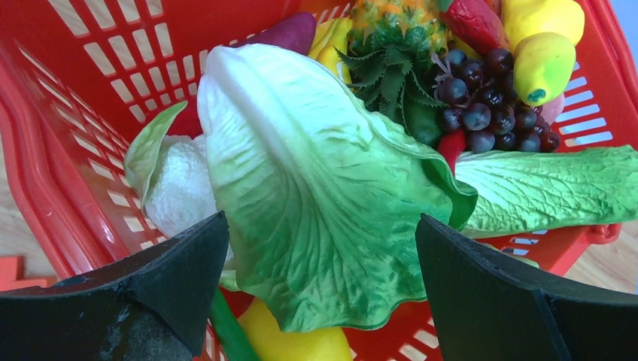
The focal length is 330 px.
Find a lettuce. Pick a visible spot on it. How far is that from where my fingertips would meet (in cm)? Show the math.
Where the fingertips would meet: at (321, 221), depth ≈ 14.9 cm
Lettuce: at (326, 182), depth ≈ 15.4 cm
Ahead = object depth - fingertip depth = 15.4 - 14.9 = 0.5 cm
Right of the fingertips ≈ 0.2 cm
Down from the fingertips ≈ -1.8 cm
Distance = sqrt(ahead^2 + right^2 + down^2) = sqrt(0.5^2 + 0.2^2 + (-1.8)^2) = 1.9 cm
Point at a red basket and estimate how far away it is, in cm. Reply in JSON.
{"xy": [102, 58], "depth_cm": 22.2}
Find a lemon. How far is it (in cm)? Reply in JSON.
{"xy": [320, 345], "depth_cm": 20.3}
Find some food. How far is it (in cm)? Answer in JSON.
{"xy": [289, 35], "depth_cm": 28.6}
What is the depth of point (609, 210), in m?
0.232
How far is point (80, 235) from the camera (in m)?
0.124
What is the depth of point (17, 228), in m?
0.302
